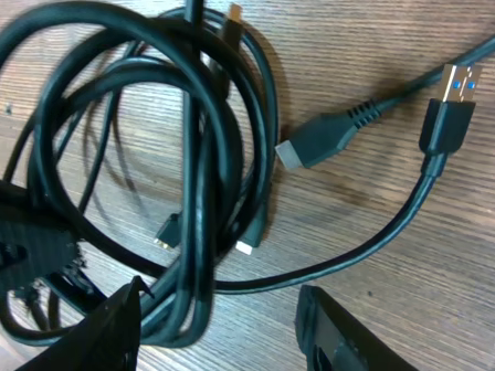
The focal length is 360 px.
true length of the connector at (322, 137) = 0.051m.
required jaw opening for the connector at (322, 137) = 0.019m.
